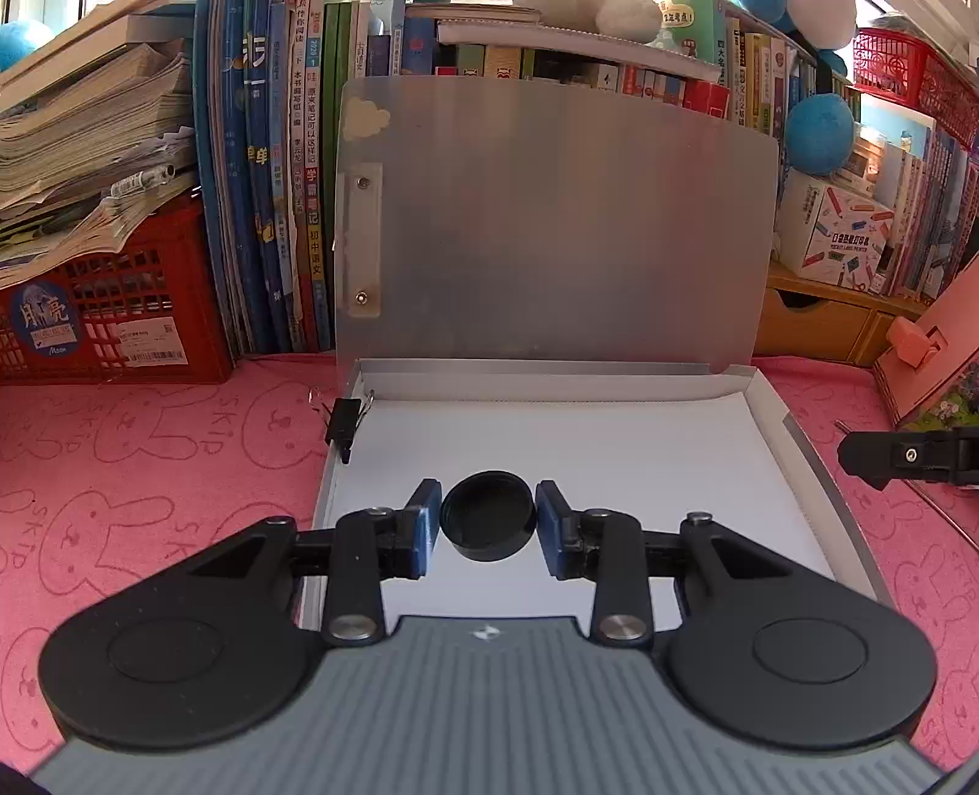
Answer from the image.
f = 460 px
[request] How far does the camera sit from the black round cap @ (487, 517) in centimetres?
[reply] 14.7 centimeters
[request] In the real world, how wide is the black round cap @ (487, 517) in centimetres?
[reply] 3.1 centimeters
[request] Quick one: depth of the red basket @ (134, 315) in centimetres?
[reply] 26.2 centimeters
